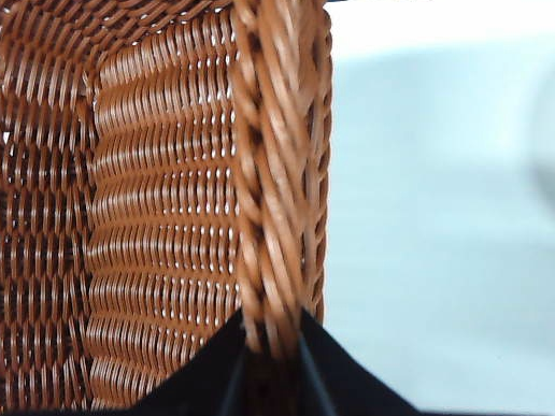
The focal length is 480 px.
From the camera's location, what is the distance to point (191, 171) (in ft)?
0.686

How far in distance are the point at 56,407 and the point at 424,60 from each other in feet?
1.178

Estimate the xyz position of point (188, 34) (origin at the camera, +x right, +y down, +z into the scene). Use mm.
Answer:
(-39, -76, 217)

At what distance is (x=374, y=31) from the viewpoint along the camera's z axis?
1.422 feet

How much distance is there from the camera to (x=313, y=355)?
0.099 meters

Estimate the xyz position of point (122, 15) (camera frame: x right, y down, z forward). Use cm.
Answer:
(-7.1, -8.7, 22.3)

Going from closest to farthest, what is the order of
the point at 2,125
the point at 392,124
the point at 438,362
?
the point at 2,125 < the point at 438,362 < the point at 392,124

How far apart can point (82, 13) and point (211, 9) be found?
6.5cm

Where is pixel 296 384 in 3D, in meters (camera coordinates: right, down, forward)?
(0.004, 0.040, 0.108)

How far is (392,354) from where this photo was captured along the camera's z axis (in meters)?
0.334

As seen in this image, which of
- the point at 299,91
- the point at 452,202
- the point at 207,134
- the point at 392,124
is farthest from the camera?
the point at 392,124

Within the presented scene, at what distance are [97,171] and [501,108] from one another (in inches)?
11.35

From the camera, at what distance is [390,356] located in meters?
0.334

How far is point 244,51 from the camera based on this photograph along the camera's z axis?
113 mm

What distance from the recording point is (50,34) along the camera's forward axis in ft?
0.776

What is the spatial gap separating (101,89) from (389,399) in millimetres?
223

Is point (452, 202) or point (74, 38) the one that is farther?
point (452, 202)

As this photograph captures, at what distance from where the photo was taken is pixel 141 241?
22.4 cm

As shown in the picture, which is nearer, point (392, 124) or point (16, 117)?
point (16, 117)

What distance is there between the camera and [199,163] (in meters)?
0.206

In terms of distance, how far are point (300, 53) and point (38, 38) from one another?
178 mm

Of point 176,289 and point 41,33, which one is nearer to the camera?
point 176,289

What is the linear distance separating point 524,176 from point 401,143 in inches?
3.57
